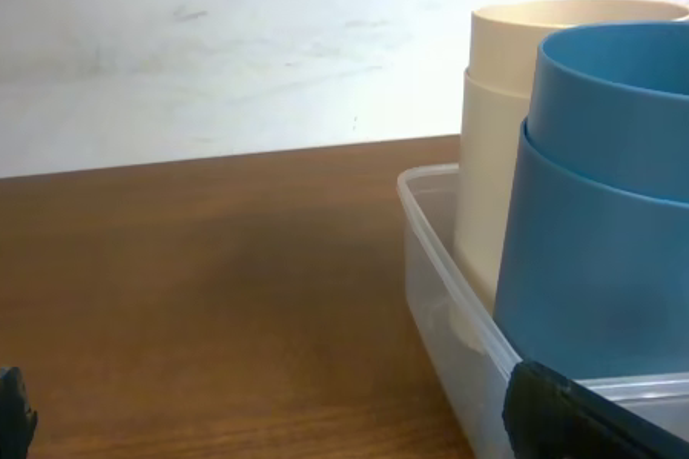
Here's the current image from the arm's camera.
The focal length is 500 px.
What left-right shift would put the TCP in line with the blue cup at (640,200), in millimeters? right 109 millimeters
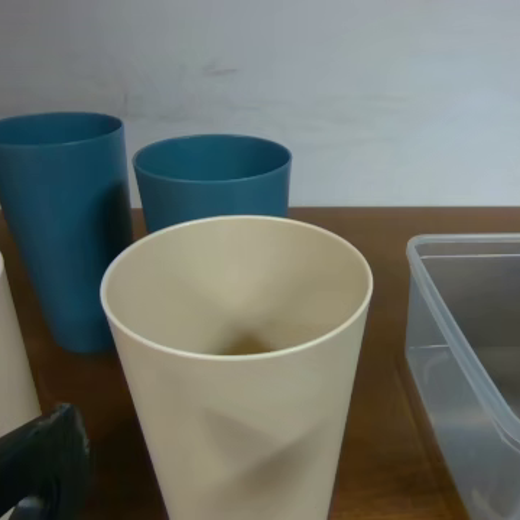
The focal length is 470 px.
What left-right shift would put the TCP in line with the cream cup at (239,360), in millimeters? left 22 millimeters
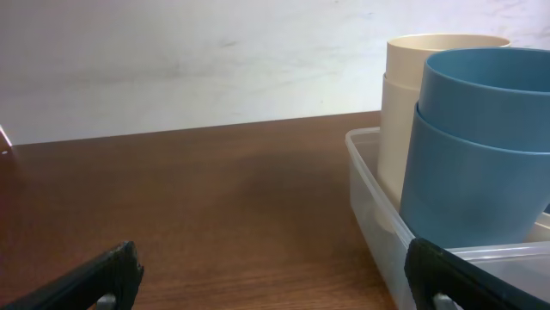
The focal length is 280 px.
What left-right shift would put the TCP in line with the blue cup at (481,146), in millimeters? right 109 millimeters
